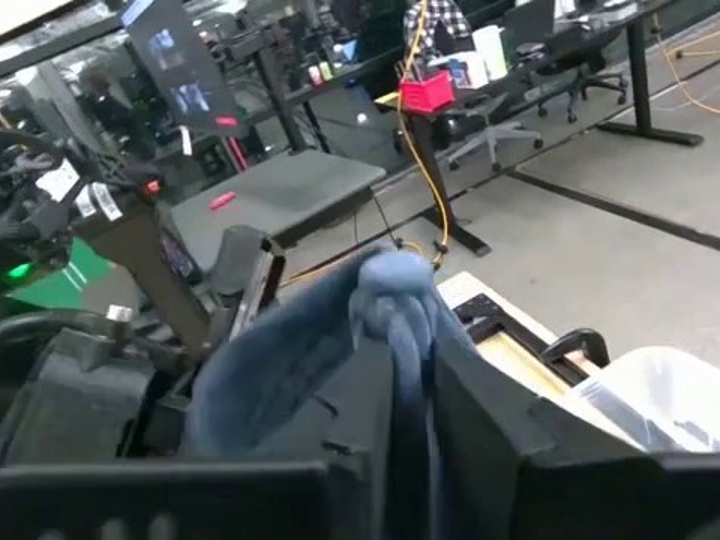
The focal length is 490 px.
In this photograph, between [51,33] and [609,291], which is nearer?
[609,291]

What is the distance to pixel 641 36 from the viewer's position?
277.5 cm

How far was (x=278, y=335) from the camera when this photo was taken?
12.6 cm

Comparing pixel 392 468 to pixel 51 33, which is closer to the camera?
pixel 392 468

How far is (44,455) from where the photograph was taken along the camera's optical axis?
156 mm

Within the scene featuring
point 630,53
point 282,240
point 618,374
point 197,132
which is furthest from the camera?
point 630,53

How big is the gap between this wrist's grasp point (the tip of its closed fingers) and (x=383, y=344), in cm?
1.4

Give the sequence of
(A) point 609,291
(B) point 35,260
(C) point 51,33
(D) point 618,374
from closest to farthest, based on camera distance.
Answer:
(B) point 35,260 → (D) point 618,374 → (A) point 609,291 → (C) point 51,33

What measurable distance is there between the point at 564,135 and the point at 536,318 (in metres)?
2.02

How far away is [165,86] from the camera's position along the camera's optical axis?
122.2 centimetres

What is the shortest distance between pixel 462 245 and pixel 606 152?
3.875 feet

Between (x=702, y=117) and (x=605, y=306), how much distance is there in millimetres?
1861

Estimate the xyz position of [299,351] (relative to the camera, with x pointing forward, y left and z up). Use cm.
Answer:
(12.6, 1.6, -2.1)

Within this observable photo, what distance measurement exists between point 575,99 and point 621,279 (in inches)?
95.87

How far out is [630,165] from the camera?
2780 millimetres

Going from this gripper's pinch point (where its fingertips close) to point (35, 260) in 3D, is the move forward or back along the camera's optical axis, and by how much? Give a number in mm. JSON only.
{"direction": "forward", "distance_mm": 128}

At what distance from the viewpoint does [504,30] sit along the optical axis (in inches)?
95.89

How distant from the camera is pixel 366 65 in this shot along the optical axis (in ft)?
12.61

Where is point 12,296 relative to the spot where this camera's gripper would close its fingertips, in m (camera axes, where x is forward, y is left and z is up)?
(0.126, 0.180, 0.006)

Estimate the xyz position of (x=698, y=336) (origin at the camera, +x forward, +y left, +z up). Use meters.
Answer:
(1.629, -1.162, -0.230)

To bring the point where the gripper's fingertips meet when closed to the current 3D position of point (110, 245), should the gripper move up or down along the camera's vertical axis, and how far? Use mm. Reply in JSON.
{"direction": "up", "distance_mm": 44}

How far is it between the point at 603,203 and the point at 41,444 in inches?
111.05

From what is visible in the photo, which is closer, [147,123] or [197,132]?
[197,132]

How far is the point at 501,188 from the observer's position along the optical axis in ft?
10.52

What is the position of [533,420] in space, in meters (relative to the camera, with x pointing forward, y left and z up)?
(0.065, -0.024, -0.020)

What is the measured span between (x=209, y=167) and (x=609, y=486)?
4303 mm

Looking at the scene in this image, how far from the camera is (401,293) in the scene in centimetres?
9.9
